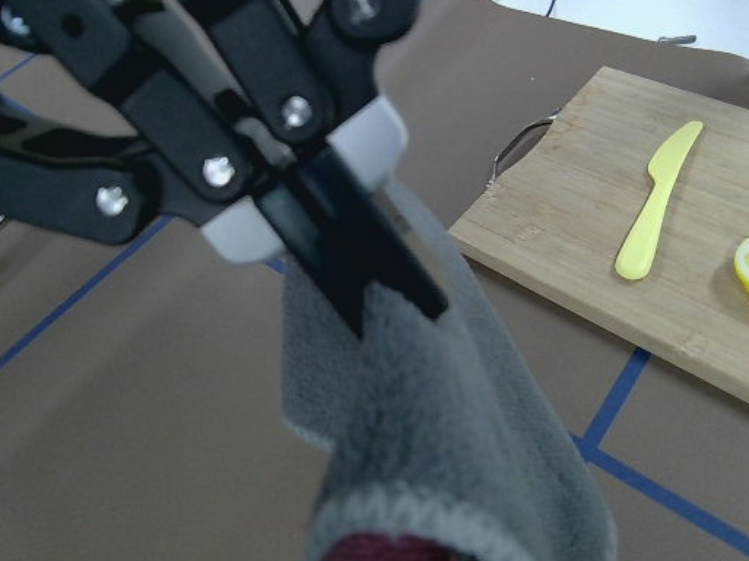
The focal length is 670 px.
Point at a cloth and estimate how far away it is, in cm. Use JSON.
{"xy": [438, 458], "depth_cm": 10.6}
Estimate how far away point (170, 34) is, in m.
0.122
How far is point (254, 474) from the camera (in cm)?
44.1
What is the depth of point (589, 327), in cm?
46.1
